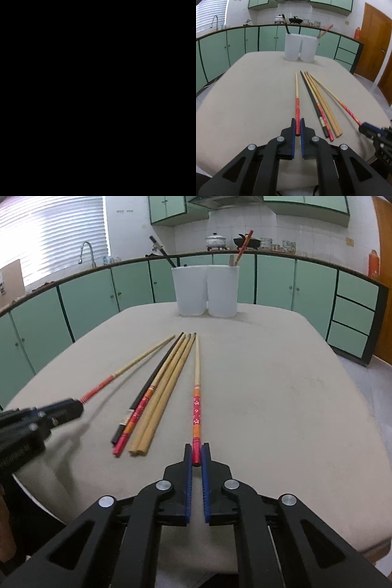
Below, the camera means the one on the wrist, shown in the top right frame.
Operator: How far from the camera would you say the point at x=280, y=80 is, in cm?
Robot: roughly 26.0 centimeters
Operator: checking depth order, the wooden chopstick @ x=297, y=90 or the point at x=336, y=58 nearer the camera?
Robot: the wooden chopstick @ x=297, y=90
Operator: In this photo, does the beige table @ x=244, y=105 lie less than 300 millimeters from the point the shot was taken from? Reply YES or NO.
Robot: YES
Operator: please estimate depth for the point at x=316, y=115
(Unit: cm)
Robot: roughly 17.7 centimeters
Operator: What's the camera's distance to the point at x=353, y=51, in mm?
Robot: roughly 1268 millimeters
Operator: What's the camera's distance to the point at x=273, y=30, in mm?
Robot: roughly 1497 millimeters
